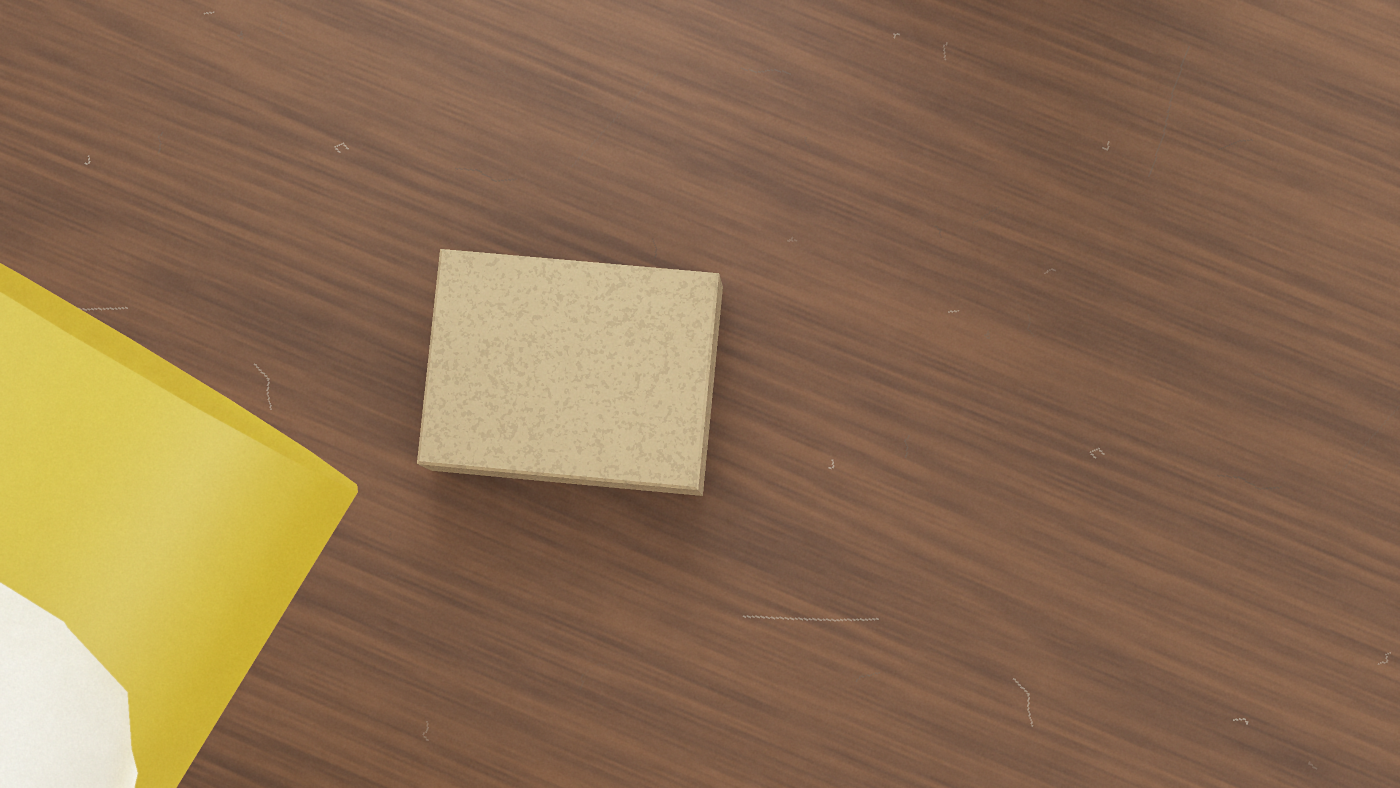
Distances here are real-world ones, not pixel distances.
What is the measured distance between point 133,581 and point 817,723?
309mm

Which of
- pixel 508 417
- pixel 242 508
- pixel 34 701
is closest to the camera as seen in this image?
pixel 34 701

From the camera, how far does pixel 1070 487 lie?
0.66 m

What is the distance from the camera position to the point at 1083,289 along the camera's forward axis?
0.67m

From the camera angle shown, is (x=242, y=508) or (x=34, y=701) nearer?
(x=34, y=701)

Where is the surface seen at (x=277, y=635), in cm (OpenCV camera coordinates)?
(-11.8, 6.8, 66.9)

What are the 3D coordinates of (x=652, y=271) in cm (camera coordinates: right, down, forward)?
(-1.3, -3.3, 64.8)

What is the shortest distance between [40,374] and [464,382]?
0.918 feet

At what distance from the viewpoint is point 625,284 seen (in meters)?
0.65

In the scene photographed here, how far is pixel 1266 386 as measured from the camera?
26.07 inches

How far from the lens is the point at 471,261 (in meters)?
0.65

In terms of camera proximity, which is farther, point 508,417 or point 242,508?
point 508,417

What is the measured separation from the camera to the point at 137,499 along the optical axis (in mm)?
377

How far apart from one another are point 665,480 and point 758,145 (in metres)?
0.10

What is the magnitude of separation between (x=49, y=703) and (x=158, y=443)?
0.04 m

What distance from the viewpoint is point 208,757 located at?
0.67m

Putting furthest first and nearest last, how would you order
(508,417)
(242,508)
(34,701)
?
(508,417), (242,508), (34,701)

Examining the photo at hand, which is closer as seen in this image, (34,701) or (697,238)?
(34,701)

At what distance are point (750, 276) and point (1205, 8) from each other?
0.15m

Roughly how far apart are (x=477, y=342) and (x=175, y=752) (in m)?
0.25

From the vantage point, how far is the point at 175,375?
17.31 inches

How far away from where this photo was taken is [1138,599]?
658mm

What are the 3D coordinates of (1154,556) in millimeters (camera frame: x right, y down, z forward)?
(125, 45, 659)
